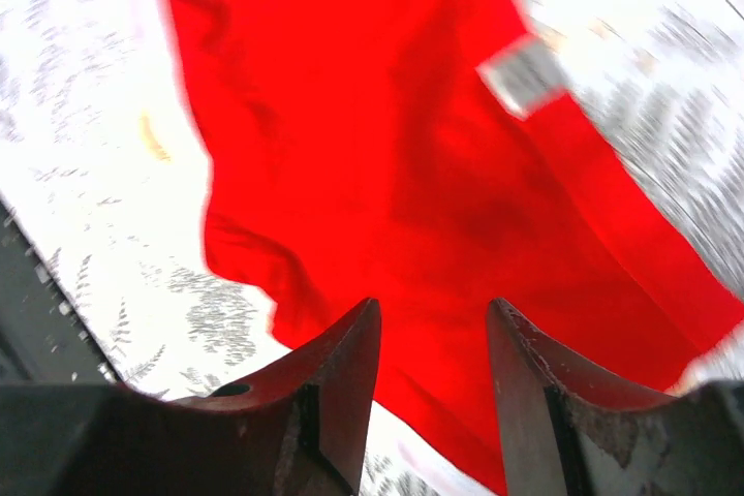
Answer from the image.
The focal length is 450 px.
In the camera's view, would moving the gripper a little to the right bring it sideways nearer to the white label @ column 523, row 76?
A) no
B) yes
B
Would lifting the white label @ column 523, row 76 straight up in the picture leave it on the right side of the image?
A) no
B) yes
B
